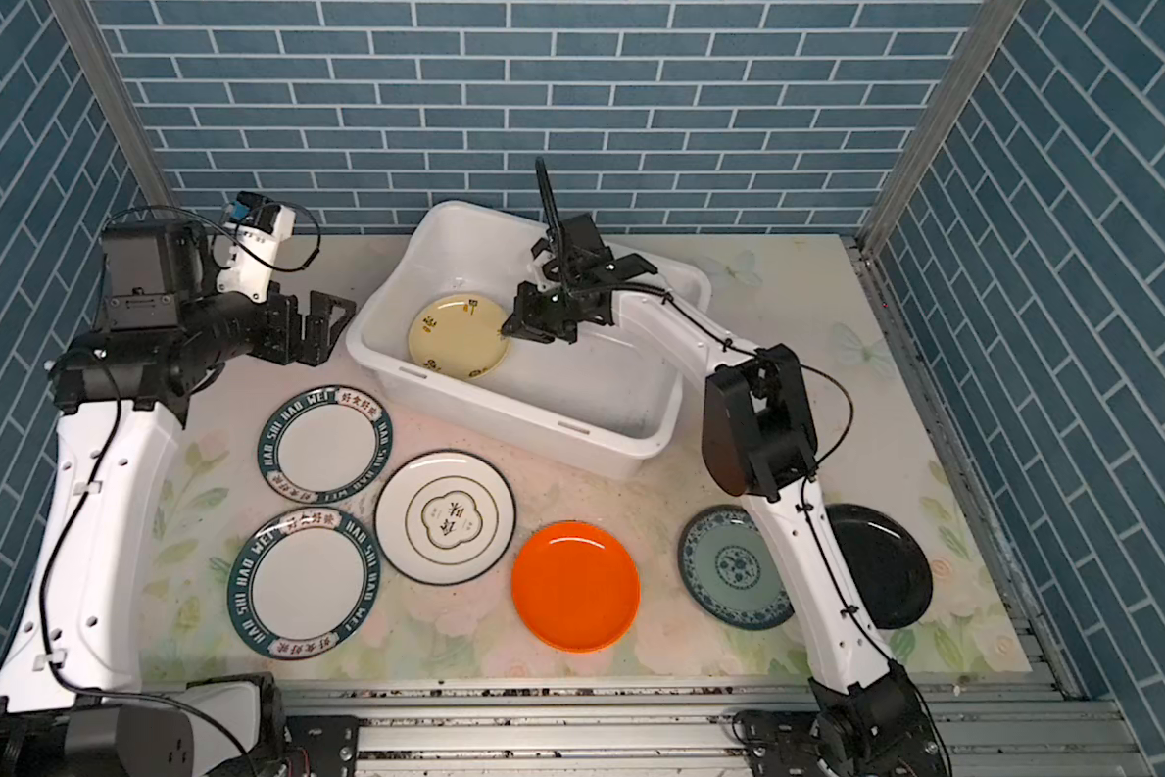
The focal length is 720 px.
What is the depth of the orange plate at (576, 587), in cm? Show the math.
Real span: about 15.3 cm
Endpoints: (511, 587), (640, 587)
Span in the image = 640 - 511 = 129 px
Depth = focal length * real span / span in the image = 720 * 15.3 / 129 = 85.4 cm
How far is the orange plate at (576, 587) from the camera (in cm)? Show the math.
Real span: about 15.8 cm
Endpoints: (576, 520), (576, 654)
Span in the image = 654 - 520 = 134 px
Depth = focal length * real span / span in the image = 720 * 15.8 / 134 = 84.9 cm
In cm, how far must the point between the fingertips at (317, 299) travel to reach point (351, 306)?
5.4
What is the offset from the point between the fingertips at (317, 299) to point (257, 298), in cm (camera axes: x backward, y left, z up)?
10.1, 2.8, 0.0
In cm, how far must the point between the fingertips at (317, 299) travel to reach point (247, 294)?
10.7
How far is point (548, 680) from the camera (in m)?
0.810
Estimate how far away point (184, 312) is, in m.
0.587
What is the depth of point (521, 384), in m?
1.058
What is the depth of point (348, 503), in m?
0.927
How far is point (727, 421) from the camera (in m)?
0.654
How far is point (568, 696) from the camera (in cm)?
81.7
